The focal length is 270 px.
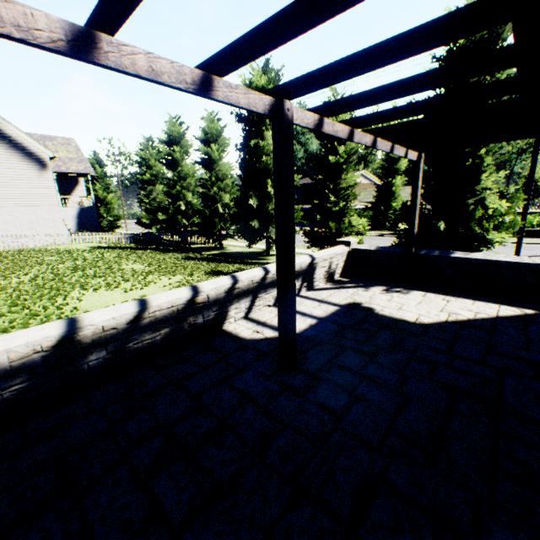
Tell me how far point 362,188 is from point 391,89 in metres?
53.8

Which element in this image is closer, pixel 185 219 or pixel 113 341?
pixel 113 341

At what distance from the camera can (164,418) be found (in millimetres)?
2711

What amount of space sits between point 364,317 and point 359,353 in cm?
128

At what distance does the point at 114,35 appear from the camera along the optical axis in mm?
1579

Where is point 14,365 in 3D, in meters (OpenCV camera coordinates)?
(-2.58, 0.97, 2.73)

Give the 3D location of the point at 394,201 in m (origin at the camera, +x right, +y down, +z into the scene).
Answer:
(15.07, -8.33, 32.69)

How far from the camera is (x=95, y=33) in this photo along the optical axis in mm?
1533

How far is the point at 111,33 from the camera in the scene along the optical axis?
1556 millimetres

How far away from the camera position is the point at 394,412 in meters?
2.68

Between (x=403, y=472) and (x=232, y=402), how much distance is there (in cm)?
165

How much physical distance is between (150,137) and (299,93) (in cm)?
3125

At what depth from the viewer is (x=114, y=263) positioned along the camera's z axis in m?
12.1

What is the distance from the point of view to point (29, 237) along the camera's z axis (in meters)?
17.0

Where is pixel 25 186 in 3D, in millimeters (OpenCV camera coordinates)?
(-16256, -5587, 17969)

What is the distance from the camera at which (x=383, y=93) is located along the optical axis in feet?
9.12

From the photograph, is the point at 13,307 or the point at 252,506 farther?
the point at 13,307

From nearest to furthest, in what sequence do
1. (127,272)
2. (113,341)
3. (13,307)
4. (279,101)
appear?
(279,101), (113,341), (13,307), (127,272)

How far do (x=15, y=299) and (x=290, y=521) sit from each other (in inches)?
331

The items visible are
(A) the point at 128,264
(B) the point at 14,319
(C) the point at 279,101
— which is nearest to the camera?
(C) the point at 279,101

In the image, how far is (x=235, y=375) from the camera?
11.0ft

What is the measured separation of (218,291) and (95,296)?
4789mm

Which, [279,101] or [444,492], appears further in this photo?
[279,101]
